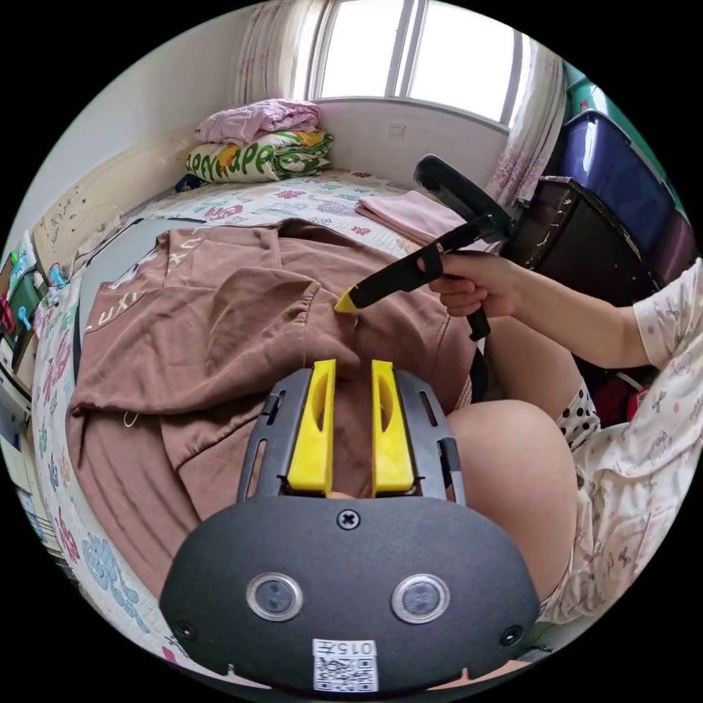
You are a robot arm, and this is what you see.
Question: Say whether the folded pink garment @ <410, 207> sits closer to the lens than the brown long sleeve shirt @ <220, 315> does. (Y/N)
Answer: N

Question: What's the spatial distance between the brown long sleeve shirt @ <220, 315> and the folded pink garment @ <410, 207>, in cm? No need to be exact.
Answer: 85 cm

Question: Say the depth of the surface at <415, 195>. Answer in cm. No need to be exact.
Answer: 83 cm

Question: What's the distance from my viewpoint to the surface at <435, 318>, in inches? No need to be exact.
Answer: 15 in

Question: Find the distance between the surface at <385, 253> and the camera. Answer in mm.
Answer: 521 mm

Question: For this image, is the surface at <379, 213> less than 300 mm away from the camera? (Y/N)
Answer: N

